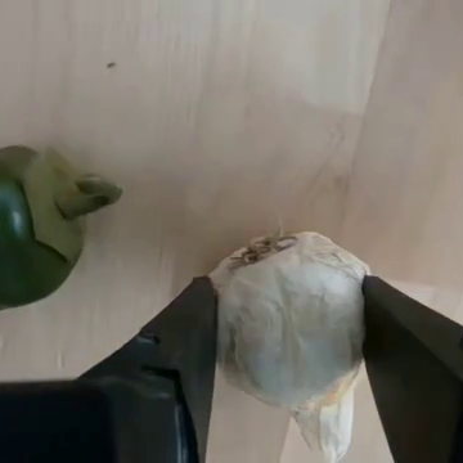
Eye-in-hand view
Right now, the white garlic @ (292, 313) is 0.017 meters from the gripper tips.
